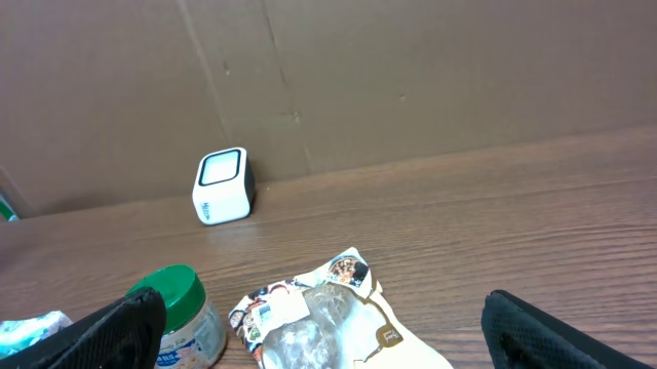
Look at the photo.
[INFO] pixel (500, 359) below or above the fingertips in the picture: Below
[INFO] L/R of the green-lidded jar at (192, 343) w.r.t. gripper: Left
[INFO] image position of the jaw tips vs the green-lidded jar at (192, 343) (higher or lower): Higher
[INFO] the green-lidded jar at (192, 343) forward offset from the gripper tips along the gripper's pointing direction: 5.0 in
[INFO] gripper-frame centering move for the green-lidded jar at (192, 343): Left 4.5 in / down 6.8 in
